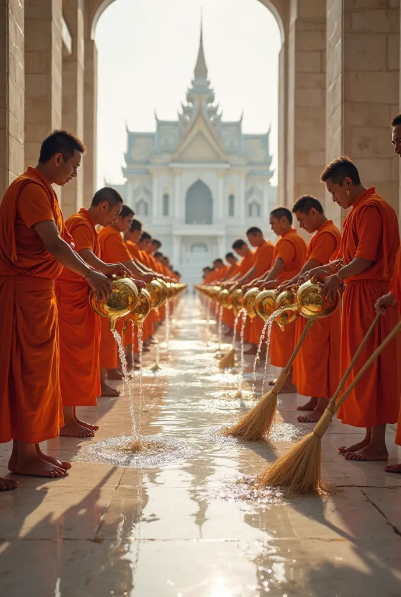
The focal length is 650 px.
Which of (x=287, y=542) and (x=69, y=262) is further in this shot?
(x=69, y=262)

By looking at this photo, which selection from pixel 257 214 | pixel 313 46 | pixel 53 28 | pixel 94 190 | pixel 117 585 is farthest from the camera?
pixel 257 214

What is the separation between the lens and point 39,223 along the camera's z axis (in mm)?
3279

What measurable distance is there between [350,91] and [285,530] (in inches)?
241

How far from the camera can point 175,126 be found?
4984cm

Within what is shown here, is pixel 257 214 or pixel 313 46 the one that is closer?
pixel 313 46

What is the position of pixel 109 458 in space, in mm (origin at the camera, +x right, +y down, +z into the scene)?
(-525, 927, 3789)

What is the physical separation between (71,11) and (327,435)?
10350mm

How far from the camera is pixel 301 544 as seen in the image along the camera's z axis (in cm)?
254

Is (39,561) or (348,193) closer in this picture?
(39,561)

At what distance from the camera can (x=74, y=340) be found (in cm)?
432

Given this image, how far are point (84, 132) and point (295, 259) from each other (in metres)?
9.37

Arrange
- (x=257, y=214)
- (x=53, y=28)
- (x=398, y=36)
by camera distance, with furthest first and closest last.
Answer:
(x=257, y=214), (x=53, y=28), (x=398, y=36)

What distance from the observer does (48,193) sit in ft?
11.3

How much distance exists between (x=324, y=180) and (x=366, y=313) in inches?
36.1

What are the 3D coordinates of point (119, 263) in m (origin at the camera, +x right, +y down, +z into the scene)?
(-0.49, -0.21, 3.93)

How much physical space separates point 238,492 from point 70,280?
1.92 meters

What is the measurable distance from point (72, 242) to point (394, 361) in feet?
6.51

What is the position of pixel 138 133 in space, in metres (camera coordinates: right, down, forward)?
(-4.76, -12.68, 50.22)

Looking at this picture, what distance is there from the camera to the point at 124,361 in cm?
449

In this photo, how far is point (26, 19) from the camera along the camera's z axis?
8859 millimetres

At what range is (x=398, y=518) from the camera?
284cm

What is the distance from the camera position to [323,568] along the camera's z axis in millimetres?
2342
